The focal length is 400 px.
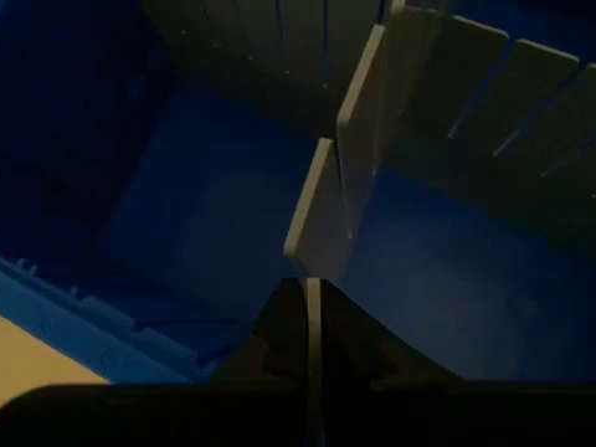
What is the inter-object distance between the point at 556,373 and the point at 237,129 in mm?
245

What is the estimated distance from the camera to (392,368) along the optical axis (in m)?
0.061

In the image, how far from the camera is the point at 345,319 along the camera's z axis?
0.079 metres

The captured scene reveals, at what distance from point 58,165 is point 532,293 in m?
0.286

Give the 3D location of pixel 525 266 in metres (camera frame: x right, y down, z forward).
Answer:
(0.136, 0.026, 0.249)

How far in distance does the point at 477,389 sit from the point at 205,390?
2.4cm

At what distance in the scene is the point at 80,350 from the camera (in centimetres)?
12.7

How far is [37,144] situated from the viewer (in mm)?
204

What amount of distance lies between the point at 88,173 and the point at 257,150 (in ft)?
0.358

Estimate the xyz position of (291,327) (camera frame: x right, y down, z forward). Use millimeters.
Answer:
(-1, 19, 75)

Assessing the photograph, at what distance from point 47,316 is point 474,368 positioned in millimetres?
222

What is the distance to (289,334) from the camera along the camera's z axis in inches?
2.83

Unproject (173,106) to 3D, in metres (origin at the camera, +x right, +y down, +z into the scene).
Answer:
(-0.090, -0.084, 0.284)

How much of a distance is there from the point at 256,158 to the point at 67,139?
0.116 m

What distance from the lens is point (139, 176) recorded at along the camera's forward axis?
0.276 meters

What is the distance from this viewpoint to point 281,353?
0.213 ft

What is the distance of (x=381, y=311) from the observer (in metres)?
0.245

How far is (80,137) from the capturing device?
22.8 cm
